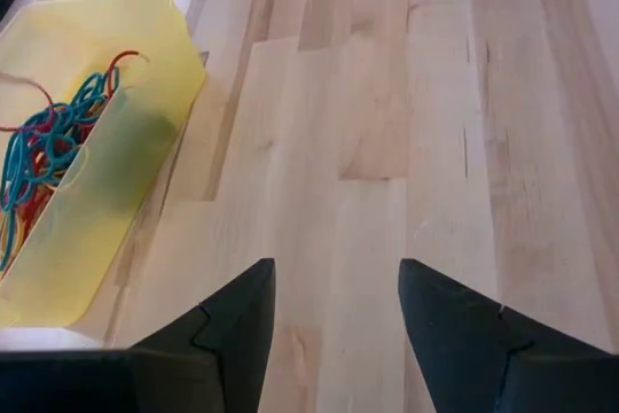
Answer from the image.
Prompt: The gripper tips — how far from the translucent yellow bin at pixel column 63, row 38? In cm, please. Digits only.
Response: 39.9

